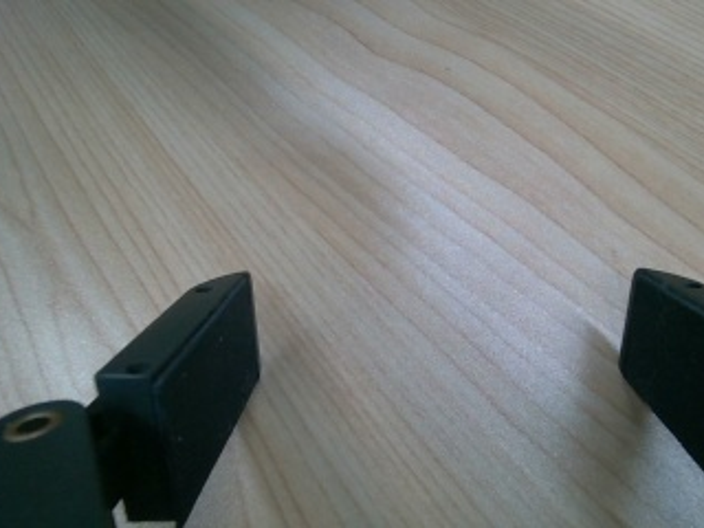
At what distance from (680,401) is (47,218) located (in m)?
0.145

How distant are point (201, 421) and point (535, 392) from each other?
66 millimetres

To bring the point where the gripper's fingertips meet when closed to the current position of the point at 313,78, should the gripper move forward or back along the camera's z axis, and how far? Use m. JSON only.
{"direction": "forward", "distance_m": 0.036}

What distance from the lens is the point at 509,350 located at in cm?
10.2

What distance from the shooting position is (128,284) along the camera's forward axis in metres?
0.117

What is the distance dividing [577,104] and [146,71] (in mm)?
131

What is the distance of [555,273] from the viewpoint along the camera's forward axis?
0.109m

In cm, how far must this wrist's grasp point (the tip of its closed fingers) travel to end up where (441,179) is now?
3.2

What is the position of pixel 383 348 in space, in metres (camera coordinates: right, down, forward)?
(0.007, 0.019, 0.105)

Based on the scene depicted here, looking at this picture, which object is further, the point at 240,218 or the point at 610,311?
the point at 240,218

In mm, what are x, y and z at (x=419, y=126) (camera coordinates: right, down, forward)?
(19, -39, 135)

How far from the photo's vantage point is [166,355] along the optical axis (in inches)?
2.50

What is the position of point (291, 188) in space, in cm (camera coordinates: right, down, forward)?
(-1.5, -2.0, 12.8)

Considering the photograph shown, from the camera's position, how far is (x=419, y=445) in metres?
0.095

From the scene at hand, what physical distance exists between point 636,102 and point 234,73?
0.122 metres

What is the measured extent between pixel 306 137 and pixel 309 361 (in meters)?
0.064

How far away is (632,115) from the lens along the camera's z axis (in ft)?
0.429

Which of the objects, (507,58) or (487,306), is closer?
(487,306)

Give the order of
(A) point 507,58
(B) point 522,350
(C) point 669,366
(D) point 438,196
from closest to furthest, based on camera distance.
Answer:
(C) point 669,366 → (B) point 522,350 → (D) point 438,196 → (A) point 507,58

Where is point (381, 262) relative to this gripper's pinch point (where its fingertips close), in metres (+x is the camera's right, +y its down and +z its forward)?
(-0.012, -0.007, 0.004)

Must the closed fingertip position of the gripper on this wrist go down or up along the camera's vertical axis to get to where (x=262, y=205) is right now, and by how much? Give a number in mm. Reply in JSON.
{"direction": "up", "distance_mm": 21}

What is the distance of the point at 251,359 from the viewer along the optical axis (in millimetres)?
101

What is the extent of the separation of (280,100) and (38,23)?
9.3cm

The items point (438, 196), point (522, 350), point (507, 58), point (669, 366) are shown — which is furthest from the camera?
point (507, 58)

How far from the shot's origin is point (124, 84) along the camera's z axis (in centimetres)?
15.1

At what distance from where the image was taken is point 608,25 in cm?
15.1
